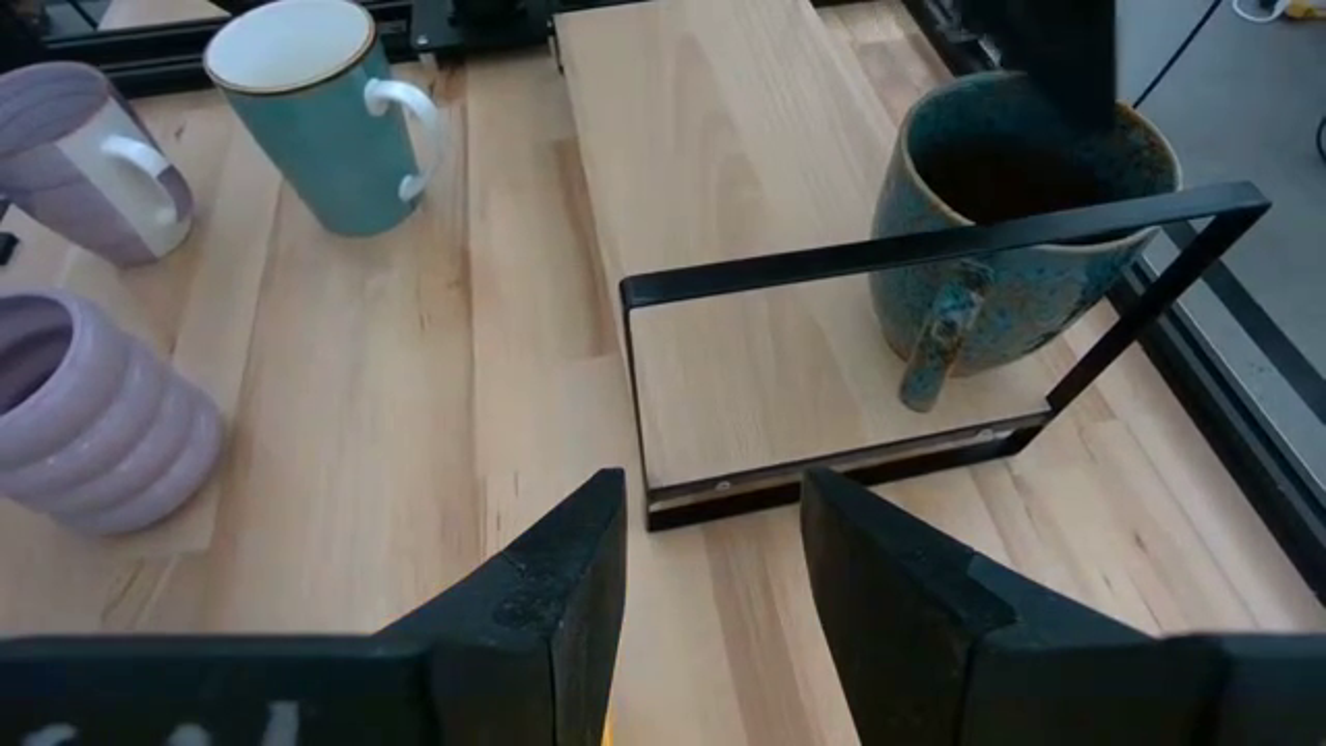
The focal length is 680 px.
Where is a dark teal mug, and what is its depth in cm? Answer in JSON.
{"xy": [297, 65], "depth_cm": 36.9}
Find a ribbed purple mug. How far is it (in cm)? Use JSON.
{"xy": [108, 423], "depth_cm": 29.7}
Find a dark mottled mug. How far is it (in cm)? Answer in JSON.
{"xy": [968, 311], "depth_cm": 22.9}
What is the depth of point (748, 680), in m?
0.303
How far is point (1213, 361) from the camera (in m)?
0.365
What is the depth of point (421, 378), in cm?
39.6
